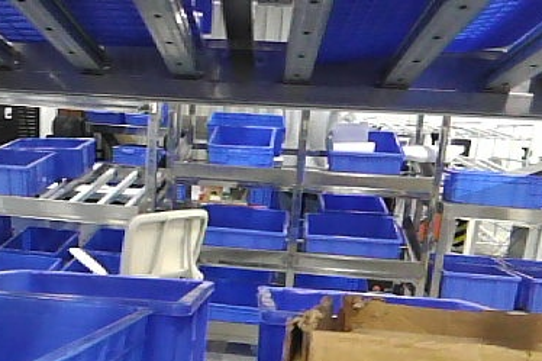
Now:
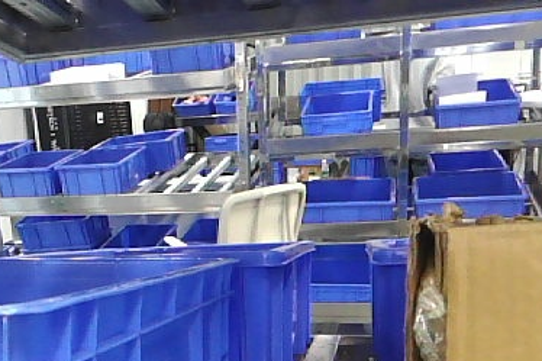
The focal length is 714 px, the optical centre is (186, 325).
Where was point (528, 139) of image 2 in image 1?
[407, 191]
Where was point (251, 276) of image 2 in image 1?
[161, 322]
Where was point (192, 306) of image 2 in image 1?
[116, 354]
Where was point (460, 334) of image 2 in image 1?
out of view
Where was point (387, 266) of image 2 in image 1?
[272, 325]
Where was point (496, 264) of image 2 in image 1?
[341, 360]
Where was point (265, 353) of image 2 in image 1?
out of view
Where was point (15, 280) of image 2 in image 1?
out of view
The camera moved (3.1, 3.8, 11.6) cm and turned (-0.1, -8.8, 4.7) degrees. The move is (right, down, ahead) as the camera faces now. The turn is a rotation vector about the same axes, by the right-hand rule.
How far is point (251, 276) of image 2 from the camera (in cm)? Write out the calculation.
Match in image 1: (161, 322)
Lens distortion: small
Corrected for the turn = (161, 322) rotated by (0.1, 8.8, -4.7) degrees = (271, 318)
Parallax in y = 318 - 276 = 42 px
Pixels from centre = 318 - 325 = -7 px
Depth = (focal length * move down - pixels from centre * move ahead) / parallax = (714 * 3.8 - (-7) * 11.6) / 42 = (2713.2 - (-81.2)) / 42 = 2794.4 / 42 = 66.5 cm
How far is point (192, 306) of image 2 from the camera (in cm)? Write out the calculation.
Match in image 1: (116, 354)
Lens distortion: small
Corrected for the turn = (116, 354) rotated by (0.1, 8.8, -4.7) degrees = (228, 354)
Parallax in y = 354 - 306 = 48 px
Pixels from centre = 354 - 325 = 29 px
Depth = (focal length * move down - pixels from centre * move ahead) / parallax = (714 * 3.8 - 29 * 11.6) / 48 = (2713.2 - 336.4) / 48 = 2376.8 / 48 = 49.5 cm
